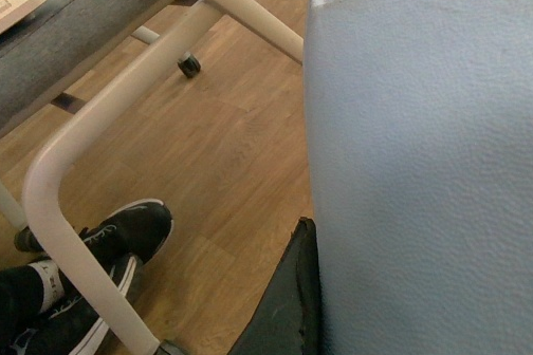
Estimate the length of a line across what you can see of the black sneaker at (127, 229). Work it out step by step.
True size ~ 9.5 cm
Opposite edges: (117, 211), (147, 261)
Size in pixels = sqrt((147 - 117)**2 + (261 - 211)**2) = 58 px
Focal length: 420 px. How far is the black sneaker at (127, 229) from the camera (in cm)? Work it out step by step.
Distance from the camera = focal length * true size / size in pixels = 420 * 9.5 / 58 = 68.8 cm
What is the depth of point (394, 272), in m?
0.07
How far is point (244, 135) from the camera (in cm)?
84.6
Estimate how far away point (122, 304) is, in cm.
47.1
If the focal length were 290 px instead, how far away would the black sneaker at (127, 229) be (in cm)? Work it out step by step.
Distance from the camera = focal length * true size / size in pixels = 290 * 9.5 / 58 = 47.5 cm
